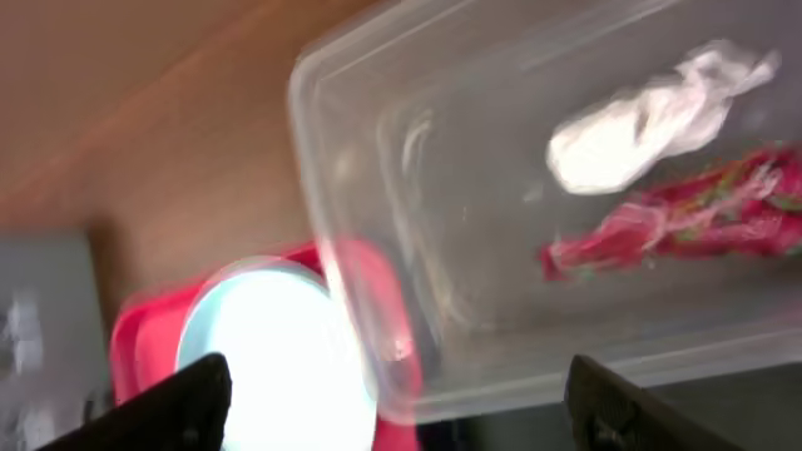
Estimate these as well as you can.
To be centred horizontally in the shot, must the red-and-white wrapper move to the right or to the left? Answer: left
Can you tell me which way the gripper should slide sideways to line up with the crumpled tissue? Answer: right
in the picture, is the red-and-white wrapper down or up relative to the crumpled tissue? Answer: down
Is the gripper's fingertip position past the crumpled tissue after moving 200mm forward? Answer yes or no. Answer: yes
